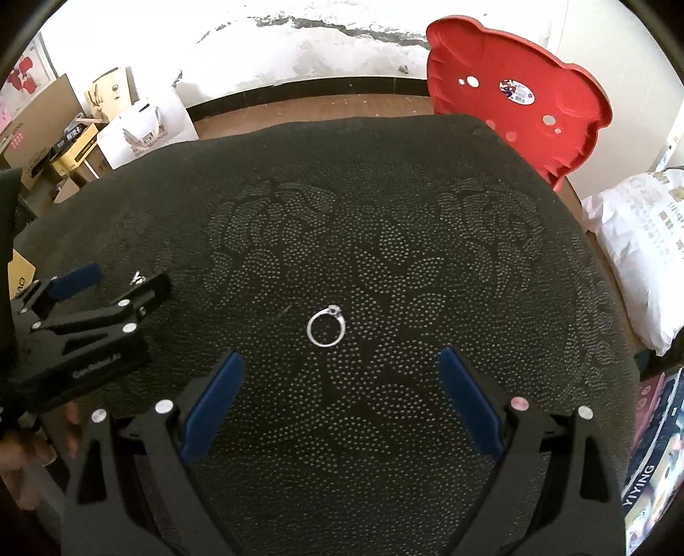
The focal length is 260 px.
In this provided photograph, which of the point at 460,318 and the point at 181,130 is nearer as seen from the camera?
the point at 460,318

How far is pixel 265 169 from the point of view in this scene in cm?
19.5

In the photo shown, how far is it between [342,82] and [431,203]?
130.7cm

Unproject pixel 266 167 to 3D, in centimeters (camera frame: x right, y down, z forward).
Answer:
(-6.3, -9.3, 19.6)

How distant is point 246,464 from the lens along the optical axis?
0.103 metres

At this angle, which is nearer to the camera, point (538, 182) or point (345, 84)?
point (538, 182)

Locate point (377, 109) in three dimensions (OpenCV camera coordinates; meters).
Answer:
(0.158, -0.805, 1.040)

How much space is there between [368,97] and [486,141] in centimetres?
119.7

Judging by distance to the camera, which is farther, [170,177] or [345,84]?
[345,84]

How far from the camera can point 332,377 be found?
0.124m

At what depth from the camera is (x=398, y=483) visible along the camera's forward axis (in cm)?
9.7

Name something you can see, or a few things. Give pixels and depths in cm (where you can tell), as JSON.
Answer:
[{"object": "brooch", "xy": [138, 278]}, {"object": "small stone", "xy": [326, 327], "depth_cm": 13.5}, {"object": "red plastic stool", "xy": [517, 94], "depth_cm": 25.9}]

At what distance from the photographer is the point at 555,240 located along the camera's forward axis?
155 mm

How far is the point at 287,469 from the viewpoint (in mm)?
102

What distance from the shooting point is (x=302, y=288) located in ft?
0.478

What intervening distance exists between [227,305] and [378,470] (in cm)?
12.1

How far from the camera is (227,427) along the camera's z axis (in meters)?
0.112
